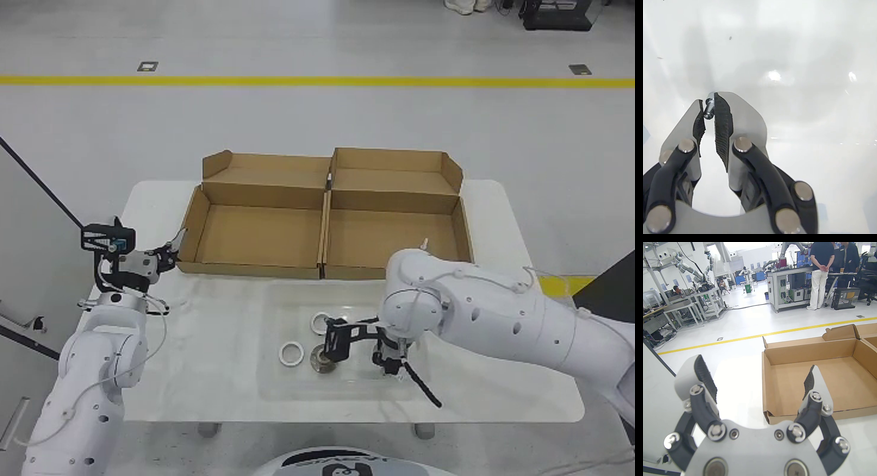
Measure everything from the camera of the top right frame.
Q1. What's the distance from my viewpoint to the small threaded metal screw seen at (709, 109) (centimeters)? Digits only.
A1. 12.2

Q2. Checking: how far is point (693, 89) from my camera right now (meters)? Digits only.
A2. 0.125

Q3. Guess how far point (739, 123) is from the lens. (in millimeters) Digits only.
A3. 100

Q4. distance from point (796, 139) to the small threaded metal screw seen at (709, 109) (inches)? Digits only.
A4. 3.5

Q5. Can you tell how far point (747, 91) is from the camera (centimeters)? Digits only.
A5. 12.7

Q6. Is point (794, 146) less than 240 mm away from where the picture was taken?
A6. Yes.

